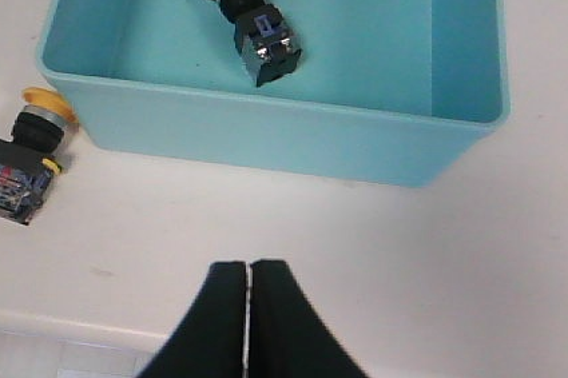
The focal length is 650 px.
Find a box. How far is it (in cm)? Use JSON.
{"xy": [397, 86], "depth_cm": 44.9}
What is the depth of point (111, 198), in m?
0.416
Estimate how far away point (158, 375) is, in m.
0.077
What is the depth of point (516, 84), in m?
0.458
